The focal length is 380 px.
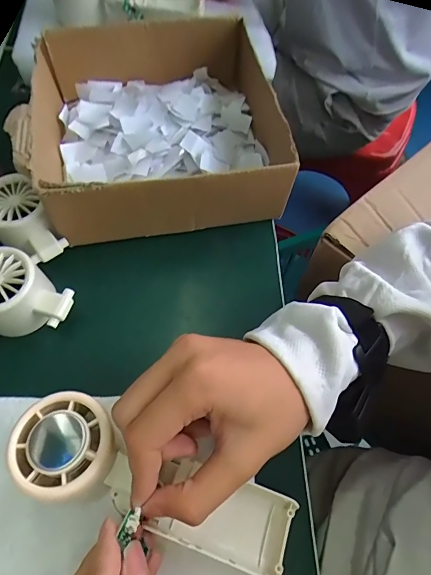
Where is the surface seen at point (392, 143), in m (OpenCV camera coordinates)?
(0.375, -0.305, 0.807)

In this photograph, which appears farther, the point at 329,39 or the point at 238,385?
the point at 329,39

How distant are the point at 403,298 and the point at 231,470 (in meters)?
0.16

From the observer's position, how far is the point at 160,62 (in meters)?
0.39

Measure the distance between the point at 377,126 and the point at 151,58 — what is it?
465mm

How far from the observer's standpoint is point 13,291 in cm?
27.3

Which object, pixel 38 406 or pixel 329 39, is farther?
pixel 329 39

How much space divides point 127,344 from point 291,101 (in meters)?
0.53

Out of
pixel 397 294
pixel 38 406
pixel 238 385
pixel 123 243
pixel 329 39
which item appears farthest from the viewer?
pixel 329 39

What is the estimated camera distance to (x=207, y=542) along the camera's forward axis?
21.9 centimetres

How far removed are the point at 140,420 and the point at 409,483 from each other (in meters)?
0.31

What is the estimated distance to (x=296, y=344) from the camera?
23.3 centimetres

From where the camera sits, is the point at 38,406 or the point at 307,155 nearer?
the point at 38,406

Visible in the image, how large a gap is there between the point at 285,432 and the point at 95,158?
0.946 ft

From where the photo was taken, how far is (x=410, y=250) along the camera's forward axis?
283mm

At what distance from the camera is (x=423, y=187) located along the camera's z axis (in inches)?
18.17

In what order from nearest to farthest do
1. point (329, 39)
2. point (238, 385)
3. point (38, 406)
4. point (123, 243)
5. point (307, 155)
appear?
point (238, 385), point (38, 406), point (123, 243), point (329, 39), point (307, 155)

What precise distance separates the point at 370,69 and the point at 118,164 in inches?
17.68

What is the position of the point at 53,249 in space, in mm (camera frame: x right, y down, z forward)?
(-131, -30, 308)

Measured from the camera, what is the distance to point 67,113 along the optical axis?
1.211 ft

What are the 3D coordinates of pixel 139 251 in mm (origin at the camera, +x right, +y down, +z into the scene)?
(-70, -33, 353)

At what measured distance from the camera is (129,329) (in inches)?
14.48

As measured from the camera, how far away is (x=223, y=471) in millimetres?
197
